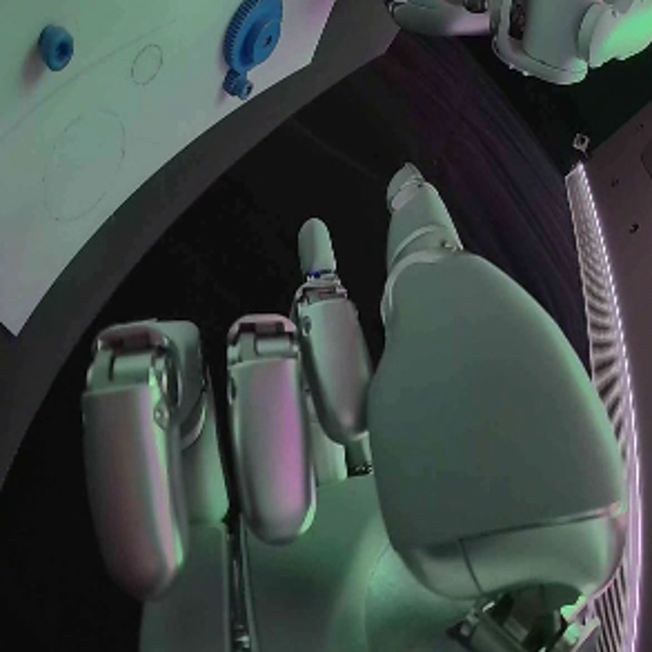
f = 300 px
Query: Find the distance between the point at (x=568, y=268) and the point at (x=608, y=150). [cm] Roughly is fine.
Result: Close to 143 centimeters.
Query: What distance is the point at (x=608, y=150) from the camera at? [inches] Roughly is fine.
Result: About 65 inches.
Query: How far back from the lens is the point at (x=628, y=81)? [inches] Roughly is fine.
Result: Somewhere near 53 inches.
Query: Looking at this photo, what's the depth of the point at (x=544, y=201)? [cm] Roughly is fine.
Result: 152 centimeters or so.
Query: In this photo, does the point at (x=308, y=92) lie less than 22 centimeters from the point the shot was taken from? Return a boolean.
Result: False
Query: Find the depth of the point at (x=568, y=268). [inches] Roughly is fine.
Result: 54 inches, roughly.
